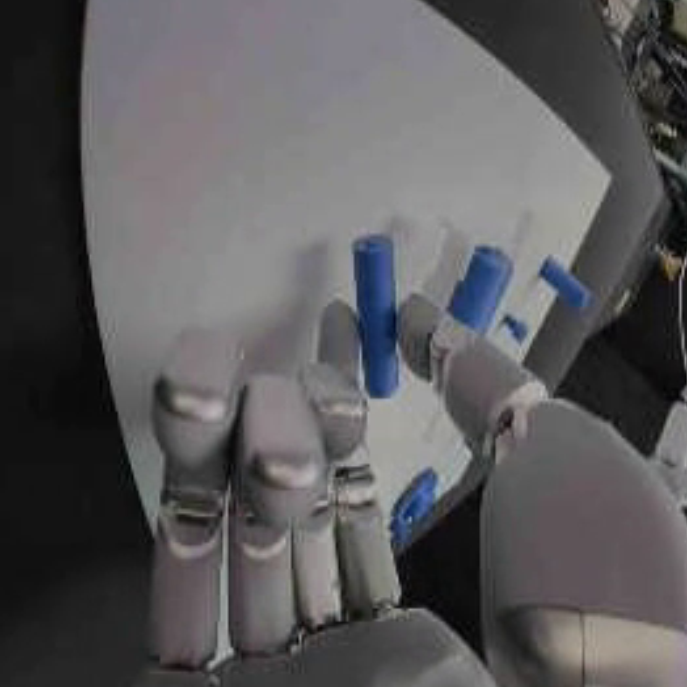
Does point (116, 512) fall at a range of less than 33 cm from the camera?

yes

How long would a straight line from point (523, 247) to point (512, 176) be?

~5.9 cm

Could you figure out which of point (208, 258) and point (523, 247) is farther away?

point (523, 247)

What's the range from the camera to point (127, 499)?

~13.2 cm

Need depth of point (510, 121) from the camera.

~15.5 cm

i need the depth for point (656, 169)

~37.0 cm

